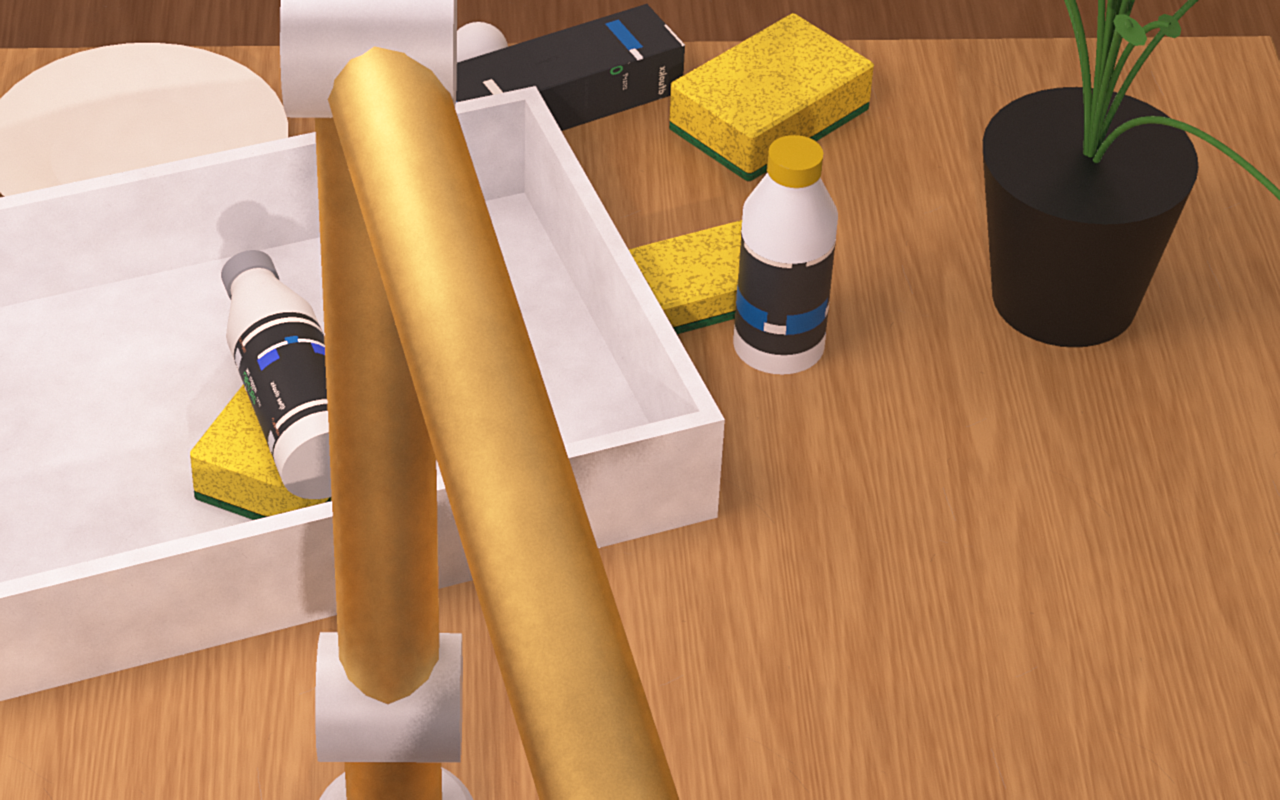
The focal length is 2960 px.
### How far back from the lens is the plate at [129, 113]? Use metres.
about 1.85 m

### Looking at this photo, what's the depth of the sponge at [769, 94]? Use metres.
about 1.83 m

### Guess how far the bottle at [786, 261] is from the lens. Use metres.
about 1.64 m

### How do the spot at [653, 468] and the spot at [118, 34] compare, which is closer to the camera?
the spot at [653, 468]

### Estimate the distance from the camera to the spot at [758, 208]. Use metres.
about 1.64 m

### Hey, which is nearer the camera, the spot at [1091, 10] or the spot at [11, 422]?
the spot at [11, 422]

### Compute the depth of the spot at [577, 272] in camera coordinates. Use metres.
about 1.73 m

